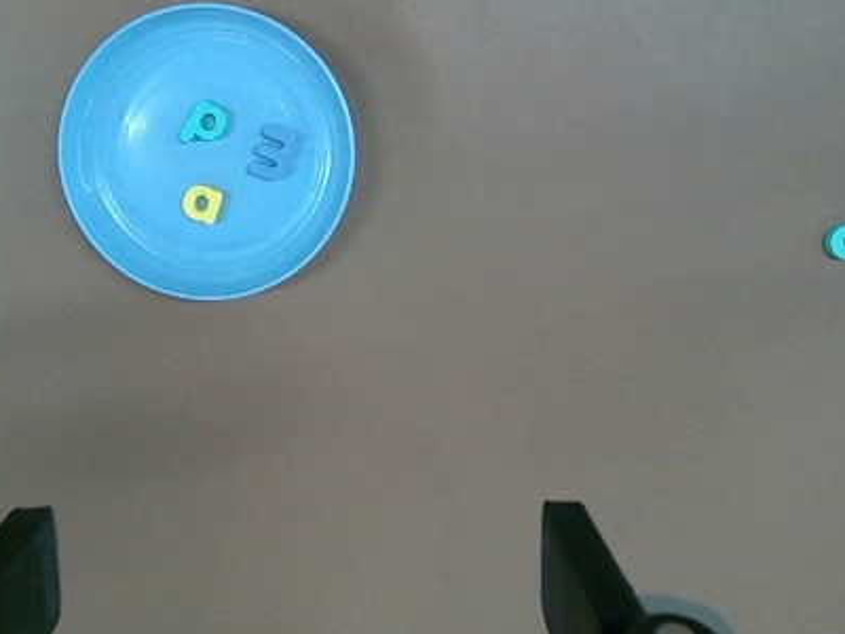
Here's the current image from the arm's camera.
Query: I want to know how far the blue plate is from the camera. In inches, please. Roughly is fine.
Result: 22
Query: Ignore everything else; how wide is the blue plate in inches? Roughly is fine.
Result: 8
